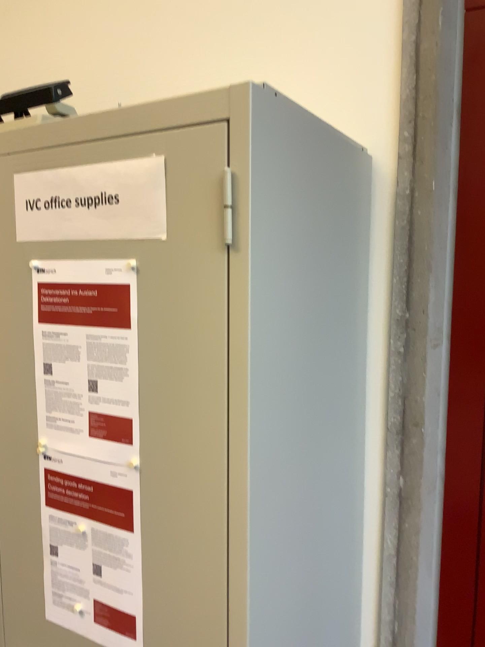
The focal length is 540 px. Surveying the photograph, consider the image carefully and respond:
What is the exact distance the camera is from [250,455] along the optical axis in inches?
27.0

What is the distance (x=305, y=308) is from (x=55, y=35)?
1.21m

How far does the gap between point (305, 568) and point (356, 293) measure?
493 mm

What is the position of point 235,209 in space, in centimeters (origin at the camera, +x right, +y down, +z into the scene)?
(-1, -13, 65)

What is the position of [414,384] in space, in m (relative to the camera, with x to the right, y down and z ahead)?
(0.34, 0.14, 1.07)

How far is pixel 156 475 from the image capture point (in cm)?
75

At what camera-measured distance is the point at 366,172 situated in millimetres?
1044

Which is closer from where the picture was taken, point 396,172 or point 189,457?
point 189,457

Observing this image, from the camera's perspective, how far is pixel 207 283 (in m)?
0.68

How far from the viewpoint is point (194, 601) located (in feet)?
2.41

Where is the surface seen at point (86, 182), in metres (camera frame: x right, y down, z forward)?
(-0.22, -0.19, 0.78)

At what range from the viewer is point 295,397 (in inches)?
31.4

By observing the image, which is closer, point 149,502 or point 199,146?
point 199,146

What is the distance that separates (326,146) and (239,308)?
0.35m

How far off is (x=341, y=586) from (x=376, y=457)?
0.86 ft

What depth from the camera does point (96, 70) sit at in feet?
4.73

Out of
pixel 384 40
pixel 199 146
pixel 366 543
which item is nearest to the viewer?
pixel 199 146

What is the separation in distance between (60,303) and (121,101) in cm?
81

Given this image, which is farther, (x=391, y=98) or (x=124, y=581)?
(x=391, y=98)

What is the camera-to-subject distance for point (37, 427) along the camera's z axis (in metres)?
0.87

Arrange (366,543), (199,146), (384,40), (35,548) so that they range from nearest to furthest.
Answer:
(199,146) < (35,548) < (384,40) < (366,543)

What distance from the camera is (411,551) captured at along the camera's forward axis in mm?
1101

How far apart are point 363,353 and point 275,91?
22.0 inches
